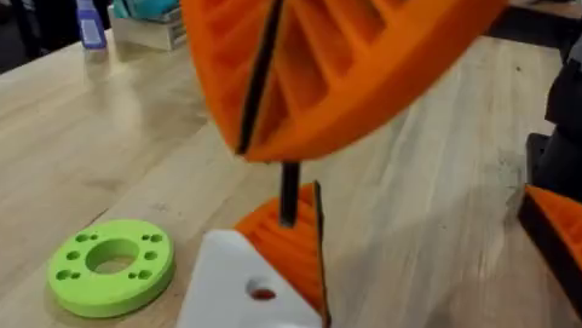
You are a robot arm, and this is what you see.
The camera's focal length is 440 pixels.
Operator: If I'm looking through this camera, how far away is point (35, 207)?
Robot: 42.1 cm.
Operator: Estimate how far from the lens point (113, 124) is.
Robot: 54.7 cm.
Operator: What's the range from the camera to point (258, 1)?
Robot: 10.4 cm.
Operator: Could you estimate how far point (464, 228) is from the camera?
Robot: 42.1 cm.
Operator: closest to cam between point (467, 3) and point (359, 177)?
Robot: Point (467, 3).
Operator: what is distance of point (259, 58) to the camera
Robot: 9.9 cm.
